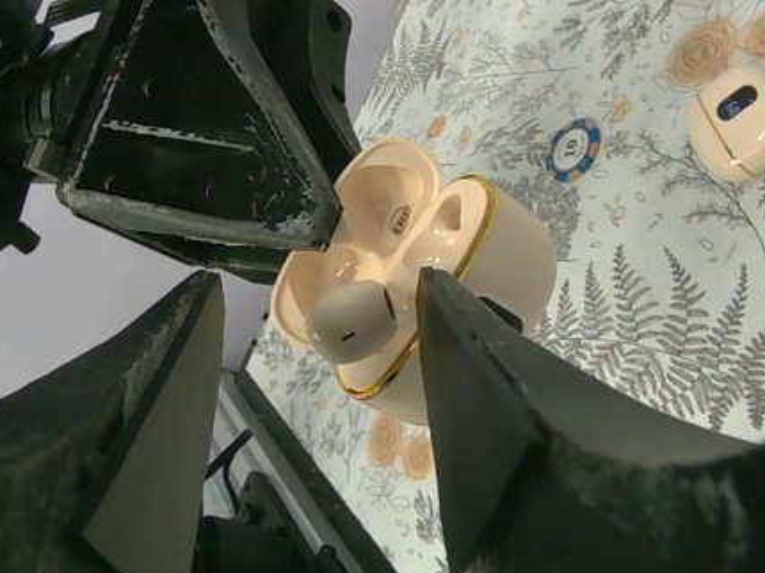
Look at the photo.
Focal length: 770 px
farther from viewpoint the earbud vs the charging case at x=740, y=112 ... The charging case
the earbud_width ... 1.9 cm
